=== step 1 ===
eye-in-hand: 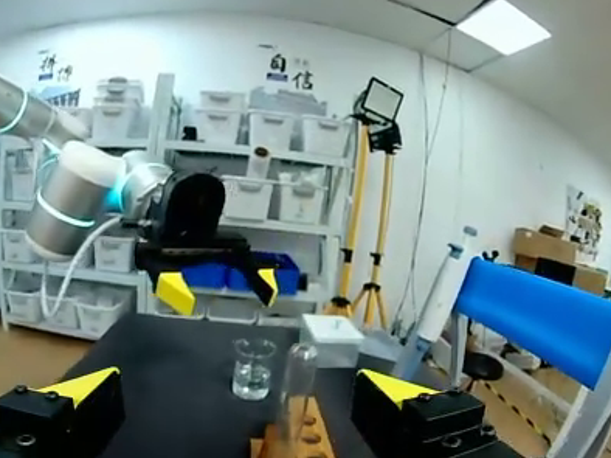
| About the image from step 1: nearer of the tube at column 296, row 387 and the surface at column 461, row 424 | The surface at column 461, row 424 |
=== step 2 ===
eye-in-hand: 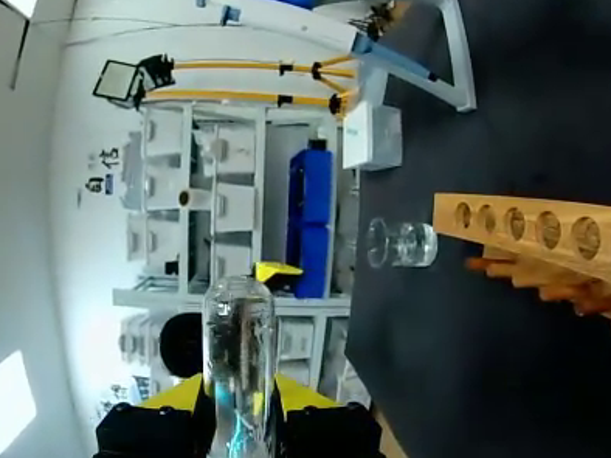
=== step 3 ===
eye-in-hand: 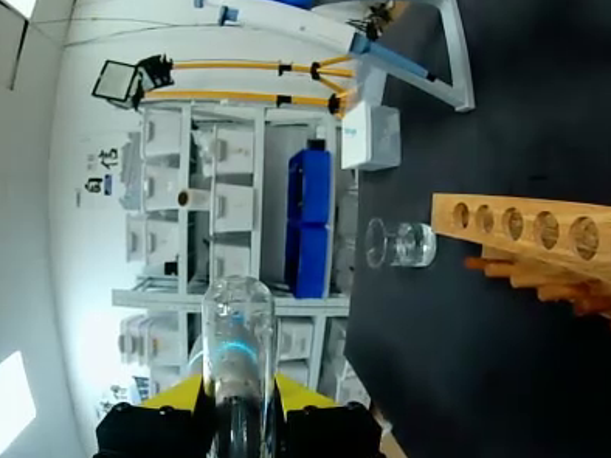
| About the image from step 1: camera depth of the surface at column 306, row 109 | 2.4 meters |
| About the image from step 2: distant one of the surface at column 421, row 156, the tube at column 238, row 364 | The surface at column 421, row 156 |
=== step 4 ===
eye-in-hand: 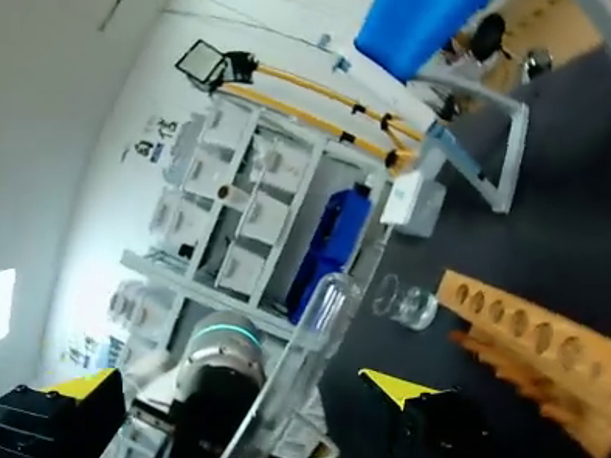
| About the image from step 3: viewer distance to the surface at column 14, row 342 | 1.5 meters |
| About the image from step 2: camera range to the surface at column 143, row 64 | 1.6 meters |
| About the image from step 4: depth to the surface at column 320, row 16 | 2.4 meters |
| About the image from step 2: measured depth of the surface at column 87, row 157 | 2.1 meters |
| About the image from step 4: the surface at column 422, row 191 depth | 0.6 meters |
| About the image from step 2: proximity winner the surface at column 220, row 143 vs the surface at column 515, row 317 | The surface at column 515, row 317 |
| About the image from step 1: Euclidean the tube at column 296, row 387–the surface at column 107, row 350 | 0.5 meters |
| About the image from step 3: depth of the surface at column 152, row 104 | 1.7 meters |
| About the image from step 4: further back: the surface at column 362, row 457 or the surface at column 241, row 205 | The surface at column 241, row 205 |
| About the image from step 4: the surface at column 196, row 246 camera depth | 2.0 meters |
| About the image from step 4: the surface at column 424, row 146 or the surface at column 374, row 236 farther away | The surface at column 374, row 236 |
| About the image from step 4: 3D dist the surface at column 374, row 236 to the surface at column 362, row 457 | 1.9 meters |
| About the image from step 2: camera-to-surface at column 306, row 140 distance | 2.4 meters |
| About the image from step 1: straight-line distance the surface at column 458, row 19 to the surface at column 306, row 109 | 1.5 meters |
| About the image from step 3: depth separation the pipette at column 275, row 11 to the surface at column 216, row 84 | 1.9 meters |
